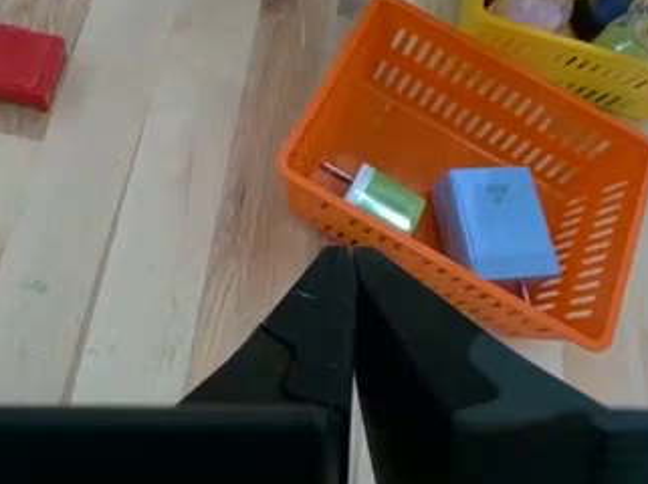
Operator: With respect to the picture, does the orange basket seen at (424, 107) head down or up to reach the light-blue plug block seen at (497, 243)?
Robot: down
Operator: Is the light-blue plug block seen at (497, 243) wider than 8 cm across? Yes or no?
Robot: no
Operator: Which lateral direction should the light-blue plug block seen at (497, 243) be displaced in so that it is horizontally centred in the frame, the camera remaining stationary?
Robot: left
